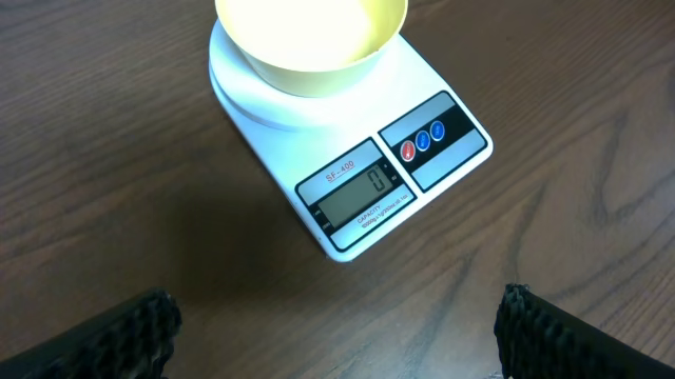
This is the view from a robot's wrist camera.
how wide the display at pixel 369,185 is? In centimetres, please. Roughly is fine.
2 cm

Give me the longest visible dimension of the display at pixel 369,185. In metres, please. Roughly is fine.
0.05 m

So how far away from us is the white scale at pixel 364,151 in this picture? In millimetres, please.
244 mm

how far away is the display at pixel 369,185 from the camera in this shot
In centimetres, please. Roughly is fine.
24 cm

